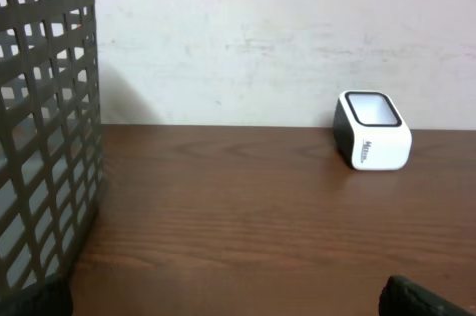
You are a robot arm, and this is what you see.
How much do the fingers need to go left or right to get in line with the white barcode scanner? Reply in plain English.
Something like 21.4 cm right.
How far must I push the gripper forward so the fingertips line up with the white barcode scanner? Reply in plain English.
37.9 cm along the approach axis.
